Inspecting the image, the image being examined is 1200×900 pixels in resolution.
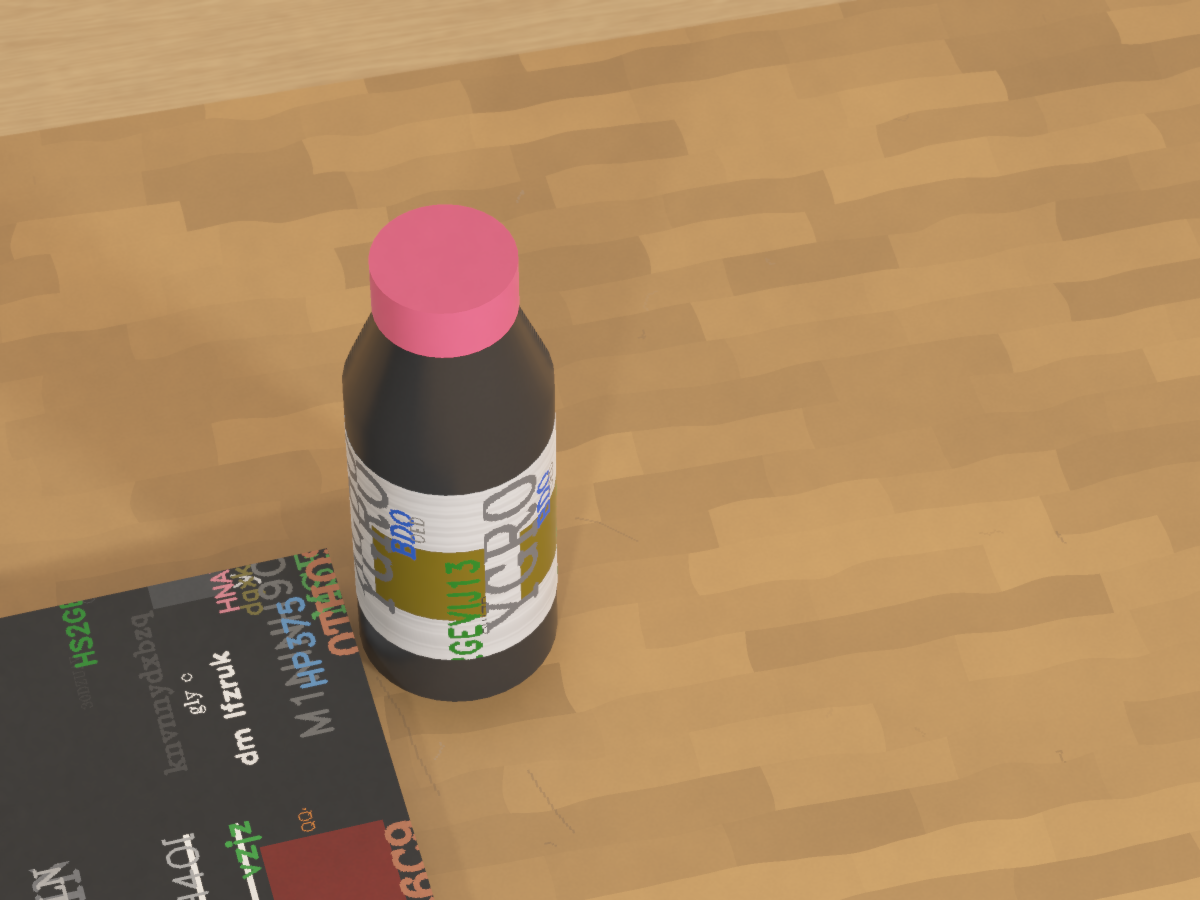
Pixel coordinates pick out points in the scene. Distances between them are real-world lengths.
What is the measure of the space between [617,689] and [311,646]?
6.7 centimetres

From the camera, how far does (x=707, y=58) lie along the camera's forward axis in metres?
1.036

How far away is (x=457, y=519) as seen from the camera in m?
0.858

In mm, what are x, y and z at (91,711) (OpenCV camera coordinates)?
(-109, 56, 891)

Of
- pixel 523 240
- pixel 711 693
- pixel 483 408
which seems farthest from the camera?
pixel 523 240

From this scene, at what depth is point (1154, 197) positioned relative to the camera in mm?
1005

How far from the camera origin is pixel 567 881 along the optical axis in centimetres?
87.5

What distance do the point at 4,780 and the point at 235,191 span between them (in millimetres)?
187

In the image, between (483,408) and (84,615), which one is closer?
(483,408)

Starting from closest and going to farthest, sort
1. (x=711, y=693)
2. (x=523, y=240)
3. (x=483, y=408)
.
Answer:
(x=483, y=408)
(x=711, y=693)
(x=523, y=240)

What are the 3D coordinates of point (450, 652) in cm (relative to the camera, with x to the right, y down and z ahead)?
(-3.2, 4.3, 89.2)

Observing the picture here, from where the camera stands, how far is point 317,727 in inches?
34.97

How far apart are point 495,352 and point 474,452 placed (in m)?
0.022

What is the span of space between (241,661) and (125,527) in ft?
0.182

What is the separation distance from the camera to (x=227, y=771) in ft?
2.889

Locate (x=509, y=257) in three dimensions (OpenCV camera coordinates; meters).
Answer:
(-0.018, -0.038, 0.830)

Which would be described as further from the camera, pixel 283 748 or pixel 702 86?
pixel 702 86

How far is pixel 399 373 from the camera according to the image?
837 millimetres

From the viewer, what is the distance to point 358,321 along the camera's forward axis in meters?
0.978

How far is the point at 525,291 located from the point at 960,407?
0.107 metres

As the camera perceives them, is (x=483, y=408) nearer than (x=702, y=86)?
Yes

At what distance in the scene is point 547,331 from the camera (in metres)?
0.976

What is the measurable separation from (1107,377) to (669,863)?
0.172m
